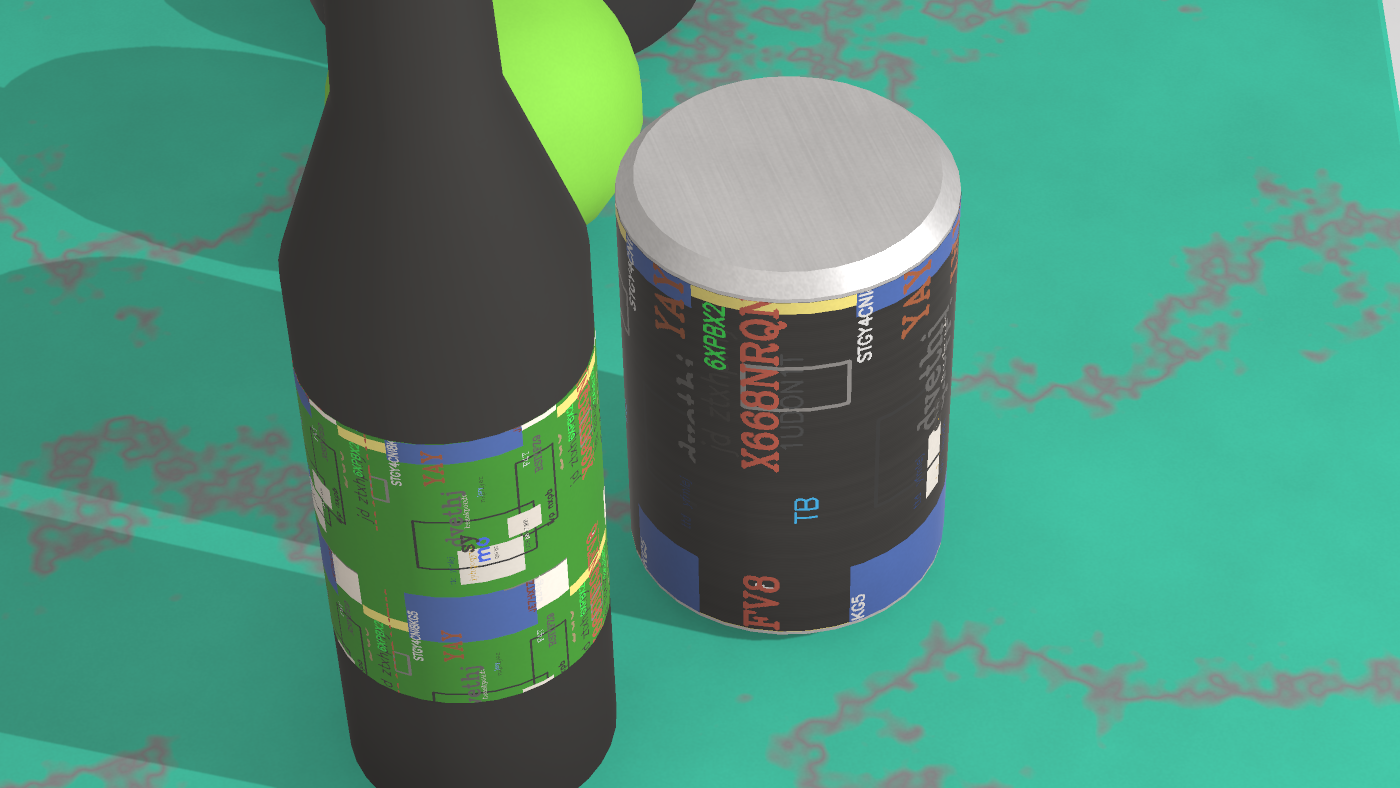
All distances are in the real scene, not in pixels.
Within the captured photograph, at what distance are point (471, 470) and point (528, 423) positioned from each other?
0.01 meters

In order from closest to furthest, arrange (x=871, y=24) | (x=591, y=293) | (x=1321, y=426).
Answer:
(x=591, y=293) < (x=1321, y=426) < (x=871, y=24)

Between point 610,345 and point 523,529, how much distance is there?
0.17m

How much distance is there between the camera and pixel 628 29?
83.5 centimetres

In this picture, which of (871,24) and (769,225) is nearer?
(769,225)

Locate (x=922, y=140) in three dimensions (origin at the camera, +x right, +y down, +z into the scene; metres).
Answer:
(0.048, -0.055, 0.642)

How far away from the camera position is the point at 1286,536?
2.316 ft

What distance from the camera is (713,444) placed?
0.65 meters

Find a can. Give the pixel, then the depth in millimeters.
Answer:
(787, 350), 621 millimeters

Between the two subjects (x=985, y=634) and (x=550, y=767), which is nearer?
(x=550, y=767)

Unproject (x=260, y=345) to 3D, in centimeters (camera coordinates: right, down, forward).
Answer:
(-11.2, -1.2, 76.2)

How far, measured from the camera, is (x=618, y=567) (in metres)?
0.70

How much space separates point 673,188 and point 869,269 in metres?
0.05

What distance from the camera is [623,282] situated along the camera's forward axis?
64.3 centimetres

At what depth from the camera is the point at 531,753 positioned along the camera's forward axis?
0.64 meters

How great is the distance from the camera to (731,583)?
0.67m

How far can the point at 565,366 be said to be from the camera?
0.57 meters

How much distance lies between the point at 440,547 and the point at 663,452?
8.4 centimetres
